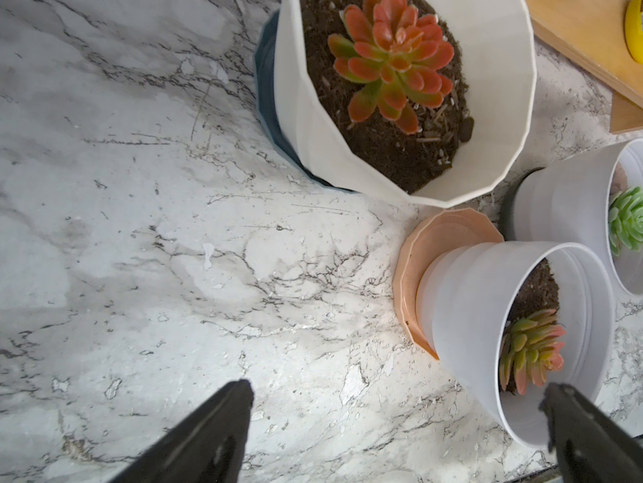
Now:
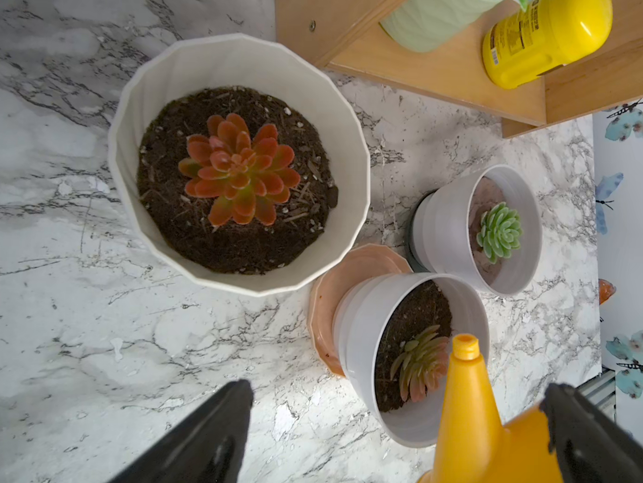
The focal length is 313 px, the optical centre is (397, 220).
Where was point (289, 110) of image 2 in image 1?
[437, 17]
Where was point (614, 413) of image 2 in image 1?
out of view
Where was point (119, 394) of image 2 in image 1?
[202, 306]
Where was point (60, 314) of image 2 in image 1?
[160, 201]
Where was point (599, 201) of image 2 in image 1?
out of view
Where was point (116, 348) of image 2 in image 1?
[206, 254]
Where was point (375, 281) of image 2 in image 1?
[484, 245]
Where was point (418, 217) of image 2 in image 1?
[523, 191]
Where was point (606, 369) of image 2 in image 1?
out of view
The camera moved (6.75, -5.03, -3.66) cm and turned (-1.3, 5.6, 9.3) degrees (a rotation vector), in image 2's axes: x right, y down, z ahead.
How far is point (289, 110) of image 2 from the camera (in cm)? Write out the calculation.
Match in image 1: (437, 17)
Lens distortion: small, but non-square pixels can throw off triangulation
Estimated depth: about 23.6 cm
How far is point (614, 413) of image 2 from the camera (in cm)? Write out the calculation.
Match in image 1: out of view, so can't triangulate
Estimated depth: about 76.2 cm
